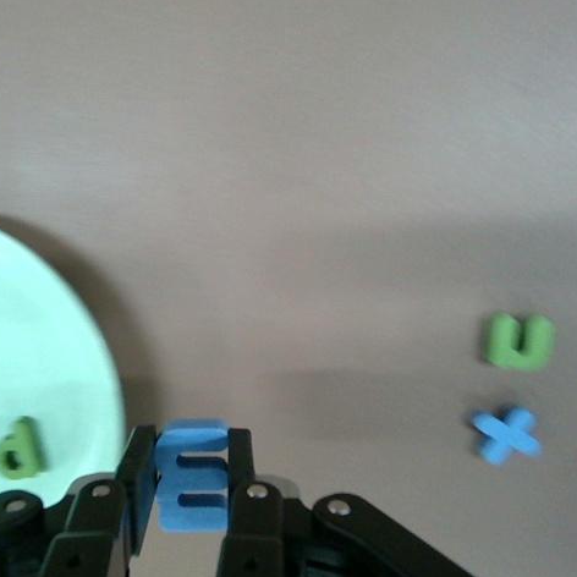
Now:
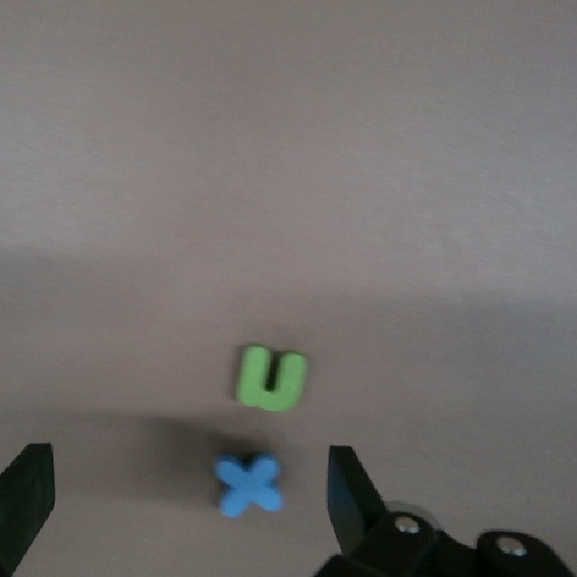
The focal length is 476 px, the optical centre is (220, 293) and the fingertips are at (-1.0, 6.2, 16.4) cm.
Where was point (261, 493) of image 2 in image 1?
[521, 442]
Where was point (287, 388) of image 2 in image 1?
[537, 348]
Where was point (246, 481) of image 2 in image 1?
[507, 433]
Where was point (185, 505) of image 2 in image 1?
[449, 457]
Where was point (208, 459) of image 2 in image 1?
[466, 415]
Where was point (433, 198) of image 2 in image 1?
out of view
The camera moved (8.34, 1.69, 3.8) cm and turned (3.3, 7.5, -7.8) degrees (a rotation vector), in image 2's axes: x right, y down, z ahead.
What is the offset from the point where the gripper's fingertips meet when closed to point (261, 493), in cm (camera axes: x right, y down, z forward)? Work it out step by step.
Match in image 1: (521, 442)
Lens distortion: small
Without the rotation = (521, 442) rotated by (-3.3, -7.5, 7.8) degrees = (422, 495)
Parallax in x = 422 − 261 = 161 px
Pixels from centre = 422 − 220 = 202 px
Depth = (focal length × move right − pixels from centre × move ahead) ÷ parallax = (476 × 8.34 − 202 × 3.8) ÷ 161 = (3969.84 − 767.6) ÷ 161 = 3202.24 ÷ 161 = 19.9 cm
Right of the camera = (x − centre x) × depth ÷ focal length = (261 − 220) × 19.9 ÷ 476 = 1.7 cm
Down from the camera = (y − centre y) × depth ÷ focal length = (493 − 293) × 19.9 ÷ 476 = 8.4 cm
Offset = (right, down, depth) − fingertips = (1.7, 8.4, 19.9) − (-1.0, 6.2, 16.4) = (2.7, 2.2, 3.5) cm
Between the fingers? no
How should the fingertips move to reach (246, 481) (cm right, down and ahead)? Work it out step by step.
Match in image 1: (507, 433)
Lens distortion: small
Without the rotation = (507, 433) rotated by (-3.3, -7.5, 7.8) degrees = (411, 485)
Parallax in x = 411 − 246 = 165 px
Pixels from centre = 411 − 220 = 191 px
Depth = (focal length × move right − pixels from centre × move ahead) ÷ parallax = (476 × 8.34 − 191 × 3.8) ÷ 165 = (3969.84 − 725.8) ÷ 165 = 3244.04 ÷ 165 = 19.7 cm
Right of the camera = (x − centre x) × depth ÷ focal length = (246 − 220) × 19.7 ÷ 476 = 1.1 cm
Down from the camera = (y − centre y) × depth ÷ focal length = (481 − 293) × 19.7 ÷ 476 = 7.8 cm
Offset = (right, down, depth) − fingertips = (1.1, 7.8, 19.7) − (-1.0, 6.2, 16.4) = (2.1, 1.6, 3.3) cm
Between the fingers? no
